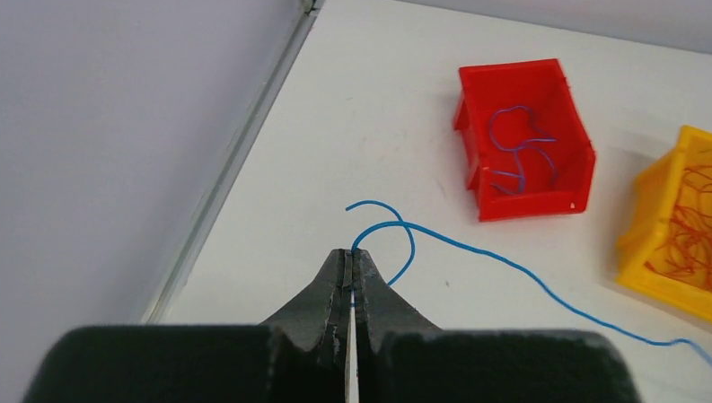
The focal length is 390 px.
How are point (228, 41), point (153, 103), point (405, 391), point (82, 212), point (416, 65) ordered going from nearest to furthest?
point (405, 391)
point (82, 212)
point (153, 103)
point (228, 41)
point (416, 65)

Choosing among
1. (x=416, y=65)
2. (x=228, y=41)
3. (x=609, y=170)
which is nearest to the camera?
(x=609, y=170)

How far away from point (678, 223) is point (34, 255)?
66.9 cm

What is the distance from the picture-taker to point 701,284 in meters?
0.406

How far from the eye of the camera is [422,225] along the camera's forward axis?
474 mm

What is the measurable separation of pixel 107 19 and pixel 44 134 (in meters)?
0.121

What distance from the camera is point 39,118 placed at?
1.049ft

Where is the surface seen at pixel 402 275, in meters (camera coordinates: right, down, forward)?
(0.054, 0.087, 0.451)

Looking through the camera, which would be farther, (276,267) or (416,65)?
(416,65)

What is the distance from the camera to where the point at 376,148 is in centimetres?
52.7

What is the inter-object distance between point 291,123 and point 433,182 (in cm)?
22.1

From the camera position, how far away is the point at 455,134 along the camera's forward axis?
1.722 ft

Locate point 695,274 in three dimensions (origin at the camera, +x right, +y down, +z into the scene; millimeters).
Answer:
(371, 79, 412)

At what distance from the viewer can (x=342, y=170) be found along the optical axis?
0.518 m

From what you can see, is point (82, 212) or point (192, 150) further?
point (192, 150)

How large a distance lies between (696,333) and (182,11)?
66.2 cm

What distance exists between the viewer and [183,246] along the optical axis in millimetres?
495

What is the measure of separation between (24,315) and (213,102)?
0.321 m

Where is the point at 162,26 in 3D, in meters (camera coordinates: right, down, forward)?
(-0.211, -0.189, 0.418)

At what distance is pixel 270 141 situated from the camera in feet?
1.804

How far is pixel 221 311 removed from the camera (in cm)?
45.4

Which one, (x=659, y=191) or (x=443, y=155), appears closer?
(x=659, y=191)

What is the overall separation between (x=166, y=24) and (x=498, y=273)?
465 millimetres
